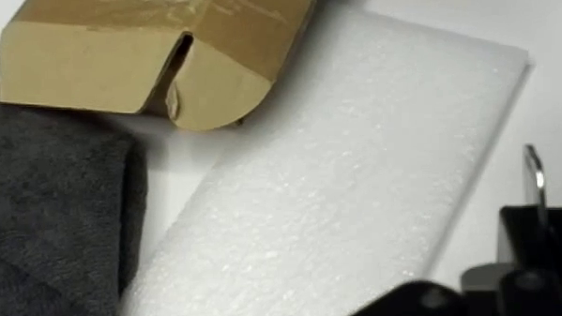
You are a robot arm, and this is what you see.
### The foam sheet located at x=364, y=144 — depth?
It's roughly 12.5 inches from the lens.

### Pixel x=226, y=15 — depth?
It's roughly 12.6 inches from the lens.

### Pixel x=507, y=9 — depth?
It's roughly 13.7 inches from the lens.

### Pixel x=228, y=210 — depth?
It's roughly 12.5 inches from the lens.

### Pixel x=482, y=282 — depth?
It's roughly 5.3 inches from the lens.

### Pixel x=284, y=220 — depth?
It's roughly 12.0 inches from the lens.

